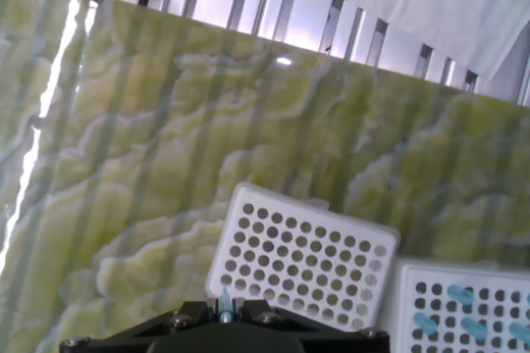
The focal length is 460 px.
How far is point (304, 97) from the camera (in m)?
0.377
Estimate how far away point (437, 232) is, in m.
0.367
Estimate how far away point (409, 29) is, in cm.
37.5
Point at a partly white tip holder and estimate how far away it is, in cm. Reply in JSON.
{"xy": [304, 256], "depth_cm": 31.7}
